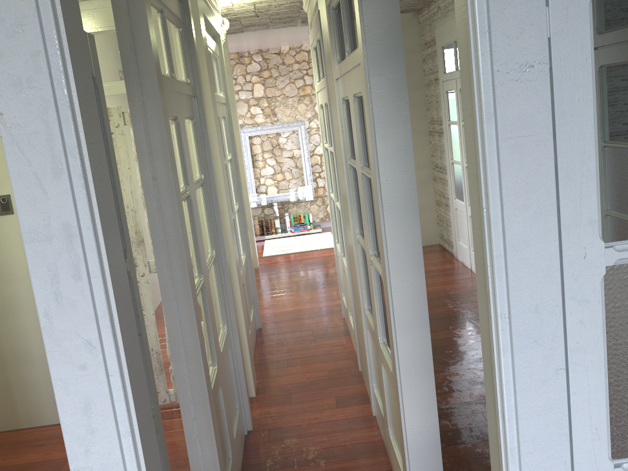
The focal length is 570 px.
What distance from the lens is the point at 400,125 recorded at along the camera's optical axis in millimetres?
2141

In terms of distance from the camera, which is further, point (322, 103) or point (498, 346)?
point (322, 103)

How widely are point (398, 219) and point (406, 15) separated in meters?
5.56

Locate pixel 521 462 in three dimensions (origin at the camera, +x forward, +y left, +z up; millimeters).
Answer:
(1093, -385, -422)

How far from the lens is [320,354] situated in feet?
15.3

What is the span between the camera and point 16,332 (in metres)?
3.91

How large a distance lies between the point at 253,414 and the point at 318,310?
192cm

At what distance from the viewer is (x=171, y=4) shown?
8.98 ft

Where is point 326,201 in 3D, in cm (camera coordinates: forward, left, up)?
(950, -21, 56)

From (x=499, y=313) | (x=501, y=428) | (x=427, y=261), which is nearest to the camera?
(x=499, y=313)

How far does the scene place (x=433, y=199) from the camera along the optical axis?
24.7 feet

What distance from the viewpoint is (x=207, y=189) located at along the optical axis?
328 cm

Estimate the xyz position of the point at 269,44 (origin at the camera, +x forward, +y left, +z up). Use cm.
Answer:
(850, 68, 288)

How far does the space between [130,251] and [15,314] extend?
2.90m

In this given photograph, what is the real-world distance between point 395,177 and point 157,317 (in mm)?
4481

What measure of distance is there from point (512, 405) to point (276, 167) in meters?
8.43

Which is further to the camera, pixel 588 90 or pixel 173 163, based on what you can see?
pixel 173 163

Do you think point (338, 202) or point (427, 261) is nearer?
point (338, 202)

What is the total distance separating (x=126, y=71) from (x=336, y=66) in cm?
142

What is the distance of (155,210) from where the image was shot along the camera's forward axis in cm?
215

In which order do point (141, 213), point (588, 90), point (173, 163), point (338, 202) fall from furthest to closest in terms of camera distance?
point (141, 213), point (338, 202), point (173, 163), point (588, 90)

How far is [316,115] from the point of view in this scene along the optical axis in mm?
9209

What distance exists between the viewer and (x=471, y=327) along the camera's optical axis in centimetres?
482
